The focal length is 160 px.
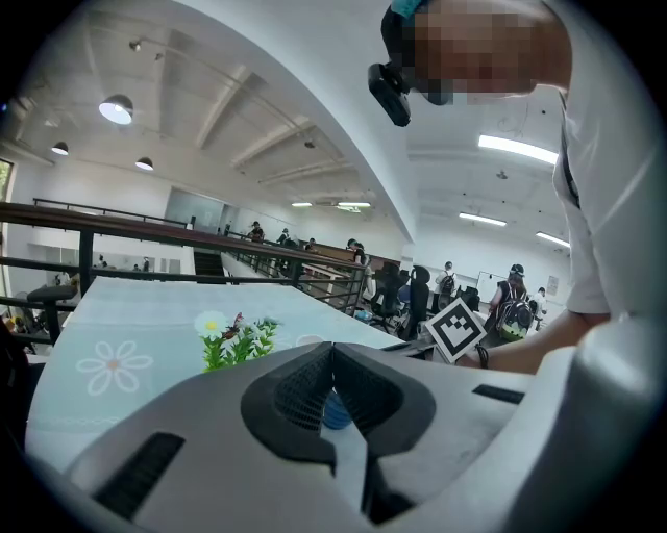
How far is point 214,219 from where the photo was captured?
500.5 cm

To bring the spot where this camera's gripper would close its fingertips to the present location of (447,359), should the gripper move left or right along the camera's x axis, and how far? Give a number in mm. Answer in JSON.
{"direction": "right", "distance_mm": 142}

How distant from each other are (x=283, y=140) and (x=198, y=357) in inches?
183.30

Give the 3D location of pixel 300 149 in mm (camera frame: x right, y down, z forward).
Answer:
(-878, -3098, 3567)

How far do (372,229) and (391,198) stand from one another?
3.194 meters

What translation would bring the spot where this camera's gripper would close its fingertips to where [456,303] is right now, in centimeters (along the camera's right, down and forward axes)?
(17.2, 0.2, 8.3)

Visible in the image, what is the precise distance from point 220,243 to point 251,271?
12.405ft

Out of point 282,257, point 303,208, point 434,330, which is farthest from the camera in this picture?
point 303,208

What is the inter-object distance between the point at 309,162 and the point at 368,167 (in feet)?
10.810

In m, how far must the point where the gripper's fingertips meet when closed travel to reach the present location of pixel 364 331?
0.608

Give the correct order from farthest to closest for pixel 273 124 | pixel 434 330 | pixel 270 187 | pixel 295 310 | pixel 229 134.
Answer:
pixel 270 187 > pixel 229 134 > pixel 273 124 > pixel 295 310 > pixel 434 330

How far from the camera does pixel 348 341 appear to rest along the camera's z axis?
1.750 ft

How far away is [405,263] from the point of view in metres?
5.198

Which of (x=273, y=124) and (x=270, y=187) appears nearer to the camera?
(x=273, y=124)

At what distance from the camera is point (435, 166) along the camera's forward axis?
2793 mm

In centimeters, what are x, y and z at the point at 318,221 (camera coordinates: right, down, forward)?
(-66.2, -192.1, 656.7)

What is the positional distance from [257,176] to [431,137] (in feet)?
20.073

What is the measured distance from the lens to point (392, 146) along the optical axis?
2.090 meters

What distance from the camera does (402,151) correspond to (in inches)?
97.63

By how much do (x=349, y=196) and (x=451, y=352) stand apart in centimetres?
594.0

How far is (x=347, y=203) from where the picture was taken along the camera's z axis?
17.701 ft

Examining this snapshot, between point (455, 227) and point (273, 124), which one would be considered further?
point (455, 227)

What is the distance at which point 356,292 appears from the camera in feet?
7.533

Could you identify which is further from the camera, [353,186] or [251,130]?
[353,186]

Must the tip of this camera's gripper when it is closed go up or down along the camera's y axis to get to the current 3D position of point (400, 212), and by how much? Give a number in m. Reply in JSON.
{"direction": "up", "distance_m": 1.171}

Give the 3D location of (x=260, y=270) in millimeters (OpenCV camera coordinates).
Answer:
(-2034, 117, 4102)

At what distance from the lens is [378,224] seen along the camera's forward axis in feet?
18.118
